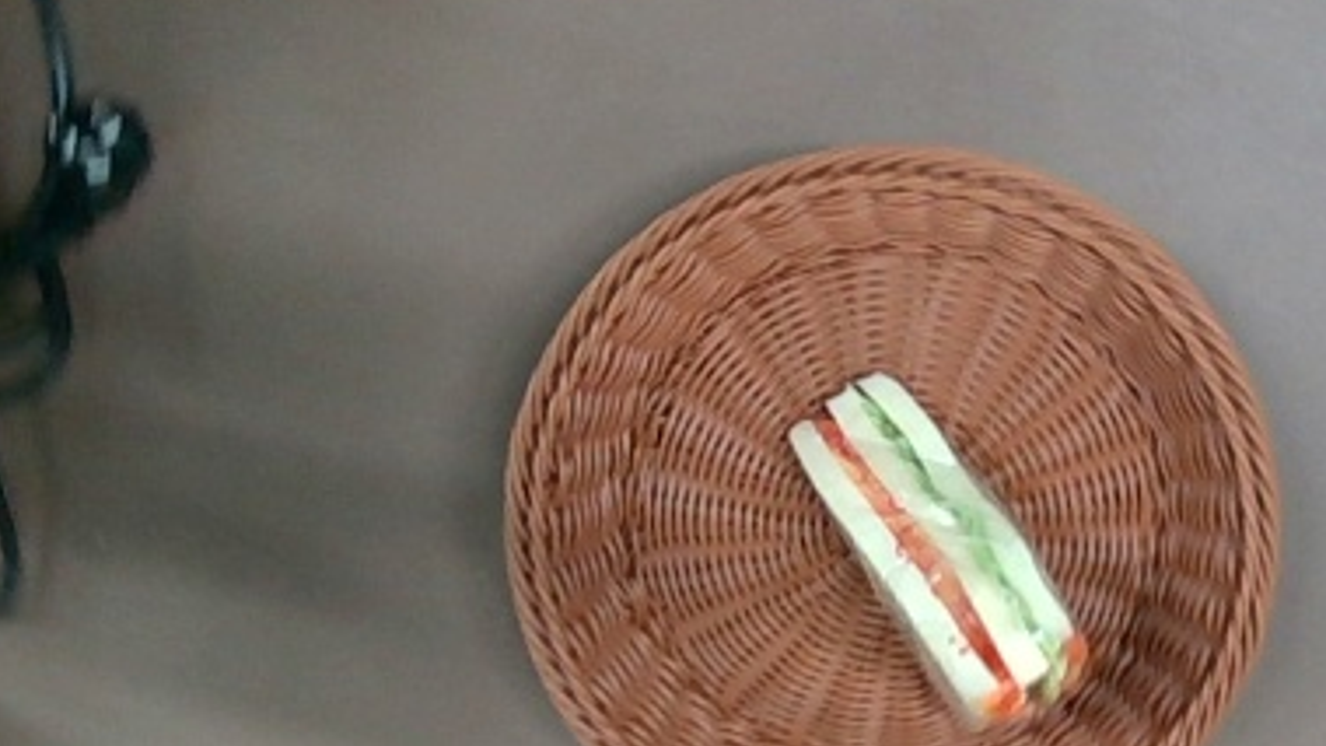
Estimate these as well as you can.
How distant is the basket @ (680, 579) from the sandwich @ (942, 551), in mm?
137 millimeters
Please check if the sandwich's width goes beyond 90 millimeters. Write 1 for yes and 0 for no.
0
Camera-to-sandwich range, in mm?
476 millimeters
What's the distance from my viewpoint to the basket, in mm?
565 millimeters
